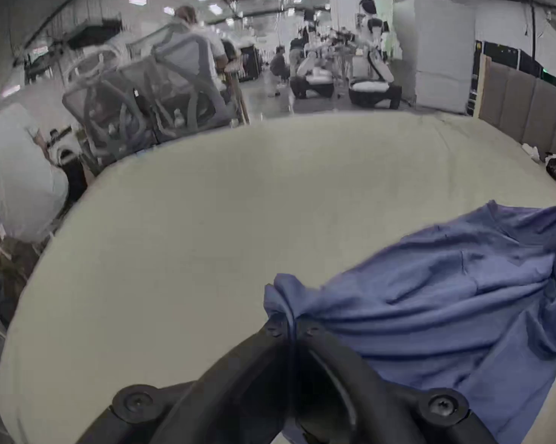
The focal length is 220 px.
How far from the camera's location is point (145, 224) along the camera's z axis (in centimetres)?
44.2

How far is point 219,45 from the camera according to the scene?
3.751 ft

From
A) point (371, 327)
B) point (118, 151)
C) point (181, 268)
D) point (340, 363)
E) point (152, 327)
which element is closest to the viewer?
point (340, 363)

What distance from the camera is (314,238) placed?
0.33 m

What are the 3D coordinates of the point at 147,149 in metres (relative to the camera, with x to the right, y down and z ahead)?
(-1.012, -0.562, 1.412)

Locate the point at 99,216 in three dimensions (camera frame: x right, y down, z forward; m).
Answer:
(-0.564, -0.020, 0.531)

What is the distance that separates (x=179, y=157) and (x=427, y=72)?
10.656 ft

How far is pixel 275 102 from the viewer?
3365 millimetres

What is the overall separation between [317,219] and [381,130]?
1.600 feet

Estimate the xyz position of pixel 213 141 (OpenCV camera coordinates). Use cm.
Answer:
(-24.1, -29.7, 74.2)

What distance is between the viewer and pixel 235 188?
0.47 metres

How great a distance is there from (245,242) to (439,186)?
0.42 metres

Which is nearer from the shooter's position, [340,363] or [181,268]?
[340,363]

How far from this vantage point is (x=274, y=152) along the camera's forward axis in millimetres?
583

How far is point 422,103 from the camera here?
90.80 inches

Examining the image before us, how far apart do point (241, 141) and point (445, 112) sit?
334.2 cm

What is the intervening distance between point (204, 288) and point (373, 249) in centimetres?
25.6

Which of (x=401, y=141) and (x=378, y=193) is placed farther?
(x=401, y=141)

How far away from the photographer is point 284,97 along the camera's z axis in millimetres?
3530

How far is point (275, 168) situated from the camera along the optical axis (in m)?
0.51

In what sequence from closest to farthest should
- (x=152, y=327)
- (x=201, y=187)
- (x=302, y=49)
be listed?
1. (x=152, y=327)
2. (x=201, y=187)
3. (x=302, y=49)

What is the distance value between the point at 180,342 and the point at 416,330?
275mm

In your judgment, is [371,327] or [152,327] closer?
[371,327]
